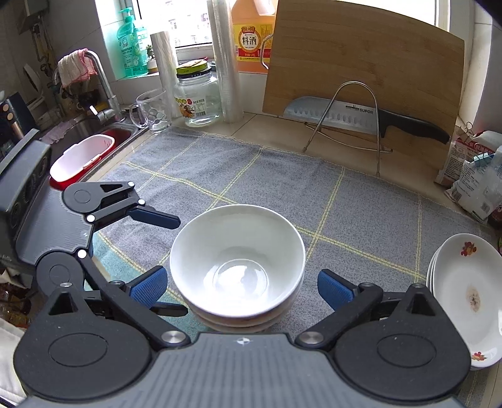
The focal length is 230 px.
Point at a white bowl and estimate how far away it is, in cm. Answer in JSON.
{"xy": [237, 260], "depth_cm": 23.6}
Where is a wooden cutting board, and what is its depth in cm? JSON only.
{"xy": [326, 43], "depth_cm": 30.6}
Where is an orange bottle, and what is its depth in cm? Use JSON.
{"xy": [253, 17], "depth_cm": 37.0}
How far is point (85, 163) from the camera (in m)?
0.606
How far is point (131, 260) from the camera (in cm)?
29.6
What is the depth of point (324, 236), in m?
0.293
